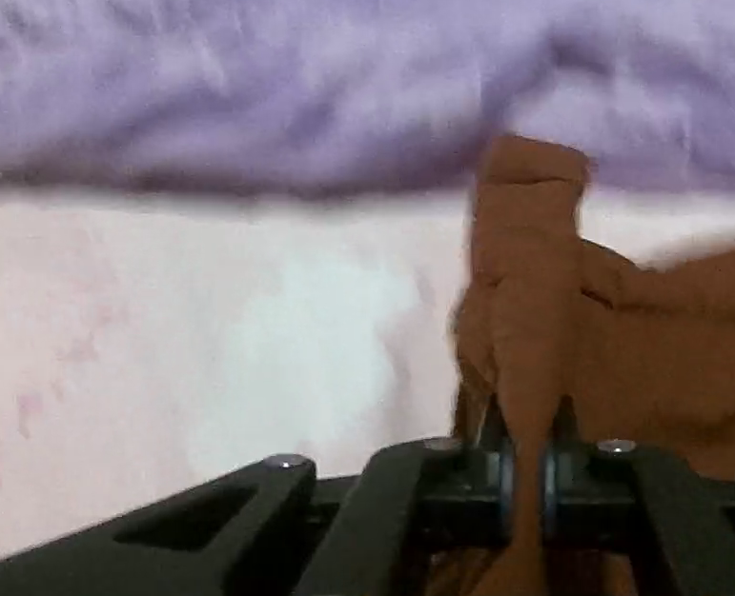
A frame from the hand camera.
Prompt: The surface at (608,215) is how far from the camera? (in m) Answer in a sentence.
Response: The distance between the lens and the surface at (608,215) is 0.369 metres.

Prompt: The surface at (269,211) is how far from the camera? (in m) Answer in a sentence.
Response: The distance between the lens and the surface at (269,211) is 0.392 metres.

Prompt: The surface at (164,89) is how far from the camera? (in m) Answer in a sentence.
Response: The distance between the lens and the surface at (164,89) is 0.409 metres.

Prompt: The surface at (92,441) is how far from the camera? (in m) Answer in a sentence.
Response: The distance between the lens and the surface at (92,441) is 0.274 metres.

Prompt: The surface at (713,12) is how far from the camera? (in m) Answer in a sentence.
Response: The distance between the lens and the surface at (713,12) is 0.436 metres.

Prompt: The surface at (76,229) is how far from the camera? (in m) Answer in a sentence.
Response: The distance between the lens and the surface at (76,229) is 0.395 metres.

